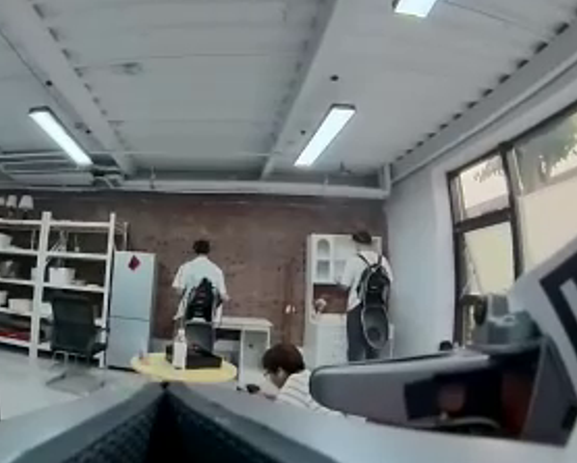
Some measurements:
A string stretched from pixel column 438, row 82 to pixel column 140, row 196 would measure 13 feet.
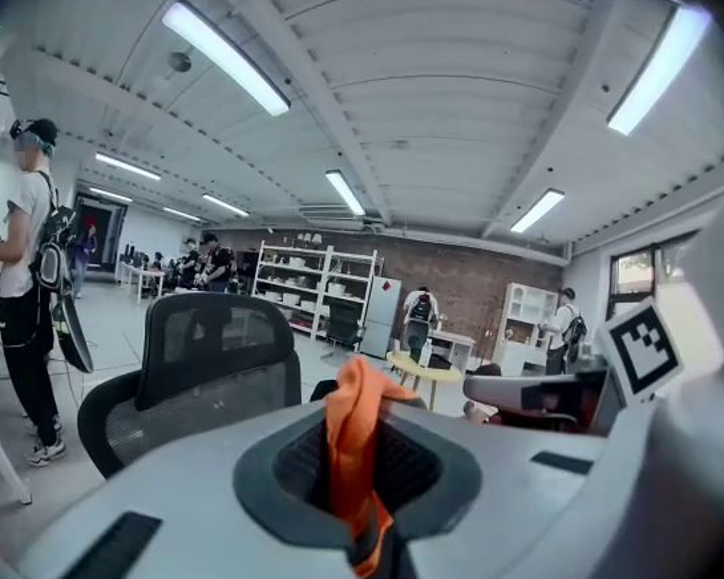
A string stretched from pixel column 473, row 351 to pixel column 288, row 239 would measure 16 feet.
